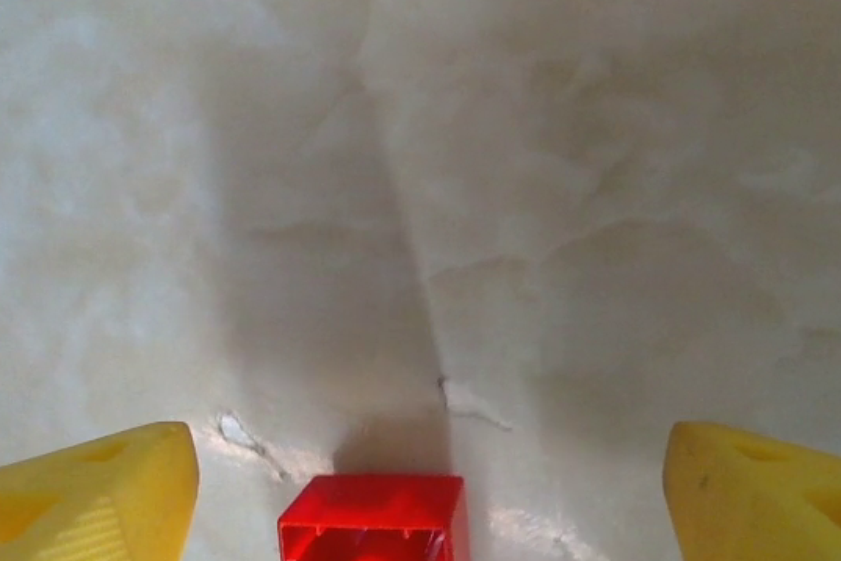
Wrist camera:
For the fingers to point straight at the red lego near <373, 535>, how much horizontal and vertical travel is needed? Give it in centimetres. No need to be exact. left by 1 cm, then down by 3 cm
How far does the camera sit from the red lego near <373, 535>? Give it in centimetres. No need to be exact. about 11 cm
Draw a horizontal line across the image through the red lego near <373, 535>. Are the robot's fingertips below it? no
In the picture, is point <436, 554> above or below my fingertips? below
